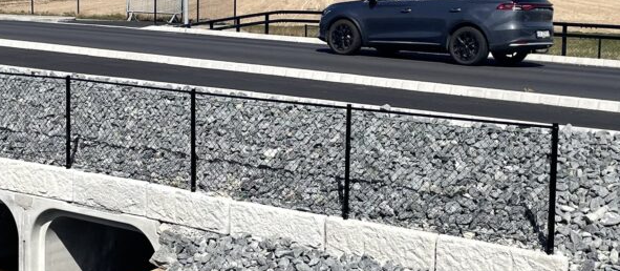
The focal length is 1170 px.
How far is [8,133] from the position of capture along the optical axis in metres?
18.0

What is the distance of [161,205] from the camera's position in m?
14.7

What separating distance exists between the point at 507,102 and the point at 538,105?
0.63m

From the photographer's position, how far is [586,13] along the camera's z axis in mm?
58422

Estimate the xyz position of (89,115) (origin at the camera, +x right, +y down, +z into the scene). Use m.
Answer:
(-3.33, -0.31, 17.47)

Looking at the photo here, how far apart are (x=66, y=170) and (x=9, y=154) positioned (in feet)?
6.26

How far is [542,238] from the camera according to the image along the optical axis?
11777mm

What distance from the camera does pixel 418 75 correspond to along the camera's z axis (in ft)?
71.7

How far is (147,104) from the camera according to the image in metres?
17.3

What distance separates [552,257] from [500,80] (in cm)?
1017

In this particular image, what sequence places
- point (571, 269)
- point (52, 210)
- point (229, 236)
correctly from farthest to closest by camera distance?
1. point (52, 210)
2. point (229, 236)
3. point (571, 269)

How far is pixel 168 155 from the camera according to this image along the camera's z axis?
15.7 meters

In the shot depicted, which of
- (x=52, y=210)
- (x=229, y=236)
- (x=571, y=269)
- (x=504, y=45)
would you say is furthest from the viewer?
(x=504, y=45)

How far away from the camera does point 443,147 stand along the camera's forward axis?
13.8 m

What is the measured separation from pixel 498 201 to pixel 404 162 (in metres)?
1.52

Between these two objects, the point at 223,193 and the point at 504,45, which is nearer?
the point at 223,193

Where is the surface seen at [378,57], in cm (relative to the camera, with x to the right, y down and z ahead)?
(147, -171, 2585)

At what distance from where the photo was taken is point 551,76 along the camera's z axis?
22332mm

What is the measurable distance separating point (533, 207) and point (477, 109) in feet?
17.2

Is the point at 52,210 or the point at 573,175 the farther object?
the point at 52,210

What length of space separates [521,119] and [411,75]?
5.72m

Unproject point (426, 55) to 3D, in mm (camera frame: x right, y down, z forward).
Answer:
(2579, -1796, 26509)

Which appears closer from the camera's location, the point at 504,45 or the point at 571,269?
the point at 571,269
